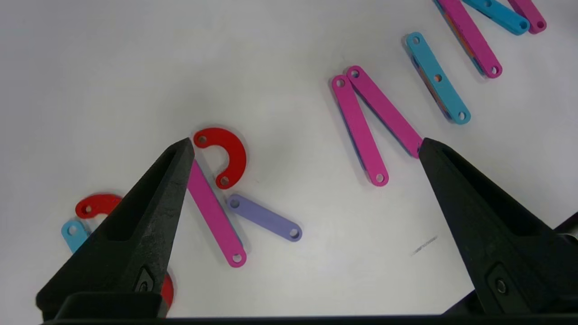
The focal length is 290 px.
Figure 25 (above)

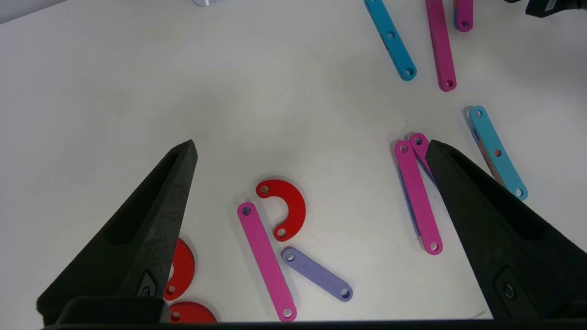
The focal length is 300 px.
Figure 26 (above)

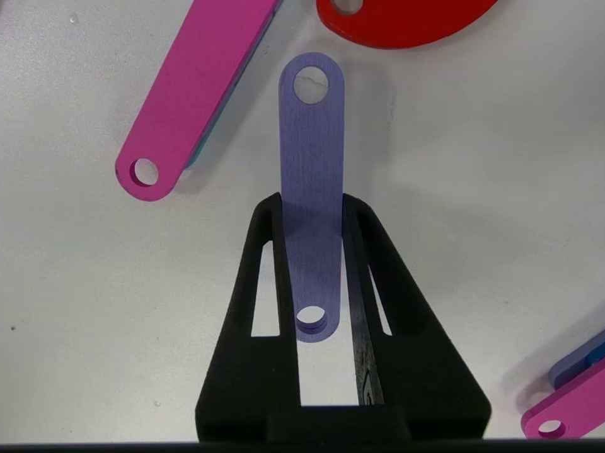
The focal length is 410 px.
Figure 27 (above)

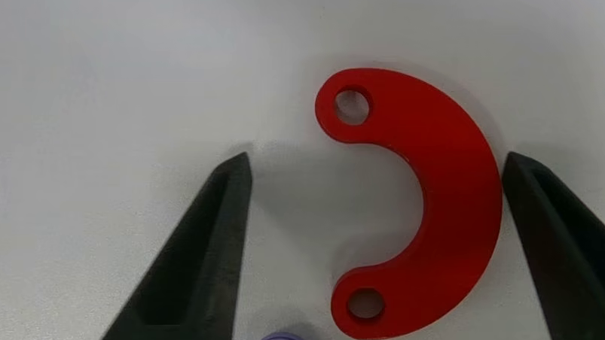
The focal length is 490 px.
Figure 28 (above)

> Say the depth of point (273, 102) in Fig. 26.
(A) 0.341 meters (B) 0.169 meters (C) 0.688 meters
A
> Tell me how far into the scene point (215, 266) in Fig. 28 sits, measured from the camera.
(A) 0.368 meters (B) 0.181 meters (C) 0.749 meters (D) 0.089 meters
D
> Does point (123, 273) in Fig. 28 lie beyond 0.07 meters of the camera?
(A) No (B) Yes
B
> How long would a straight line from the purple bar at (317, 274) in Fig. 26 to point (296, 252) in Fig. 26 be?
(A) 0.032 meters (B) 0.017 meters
A
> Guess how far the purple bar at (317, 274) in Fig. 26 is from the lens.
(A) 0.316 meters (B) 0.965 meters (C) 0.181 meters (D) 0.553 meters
A
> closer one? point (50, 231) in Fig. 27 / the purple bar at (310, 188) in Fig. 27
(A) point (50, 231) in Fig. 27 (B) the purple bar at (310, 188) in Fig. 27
B
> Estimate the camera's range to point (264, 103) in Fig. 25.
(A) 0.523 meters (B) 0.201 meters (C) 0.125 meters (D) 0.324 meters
D
